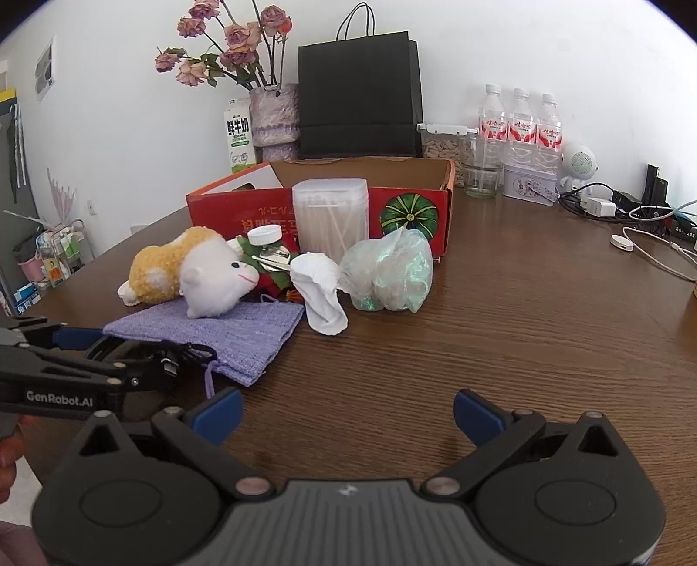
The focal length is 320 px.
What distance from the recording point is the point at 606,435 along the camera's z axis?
63mm

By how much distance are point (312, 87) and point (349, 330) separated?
605 millimetres

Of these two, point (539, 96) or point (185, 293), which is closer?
point (185, 293)

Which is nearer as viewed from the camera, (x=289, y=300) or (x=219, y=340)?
(x=219, y=340)

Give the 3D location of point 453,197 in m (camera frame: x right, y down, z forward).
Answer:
(0.184, -0.206, 0.525)

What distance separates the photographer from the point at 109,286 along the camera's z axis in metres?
0.343

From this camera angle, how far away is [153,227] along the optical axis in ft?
1.760

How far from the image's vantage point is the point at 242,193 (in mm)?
343

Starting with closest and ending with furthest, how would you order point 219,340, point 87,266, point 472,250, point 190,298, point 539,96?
point 219,340 → point 190,298 → point 472,250 → point 87,266 → point 539,96

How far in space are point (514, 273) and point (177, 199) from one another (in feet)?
3.752

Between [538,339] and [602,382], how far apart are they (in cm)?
6.1

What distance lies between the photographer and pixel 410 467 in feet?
0.477

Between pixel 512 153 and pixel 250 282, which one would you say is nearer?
pixel 250 282

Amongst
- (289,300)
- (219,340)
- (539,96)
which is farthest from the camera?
(539,96)

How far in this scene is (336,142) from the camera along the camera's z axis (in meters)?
0.623

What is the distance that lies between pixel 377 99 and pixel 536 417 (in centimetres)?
64.8

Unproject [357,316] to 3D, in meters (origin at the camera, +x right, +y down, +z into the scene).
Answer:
(0.006, 0.002, 0.250)

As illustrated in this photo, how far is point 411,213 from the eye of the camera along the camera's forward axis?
0.306 m

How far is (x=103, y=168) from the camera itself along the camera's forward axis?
106.7 cm

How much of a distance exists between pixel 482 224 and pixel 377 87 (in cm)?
36.7

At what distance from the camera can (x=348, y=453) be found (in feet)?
0.509

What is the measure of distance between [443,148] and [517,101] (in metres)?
0.213

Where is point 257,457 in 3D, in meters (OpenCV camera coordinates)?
(-0.048, 0.075, 0.154)
